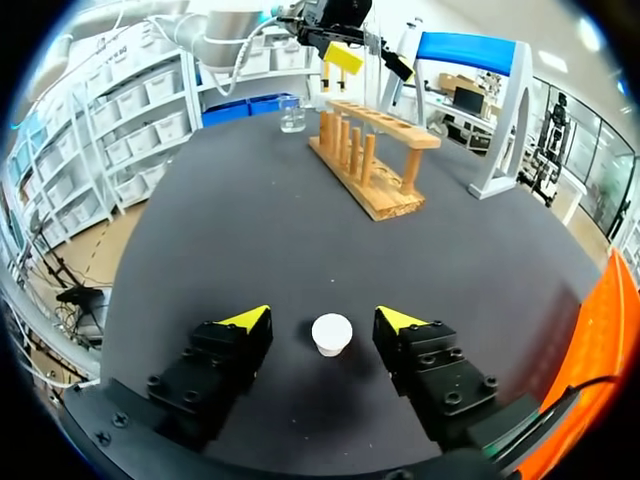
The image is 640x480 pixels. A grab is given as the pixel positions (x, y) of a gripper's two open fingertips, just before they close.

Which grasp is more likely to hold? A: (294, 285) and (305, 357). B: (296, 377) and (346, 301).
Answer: B

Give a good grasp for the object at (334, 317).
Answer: [[296, 339], [366, 343]]

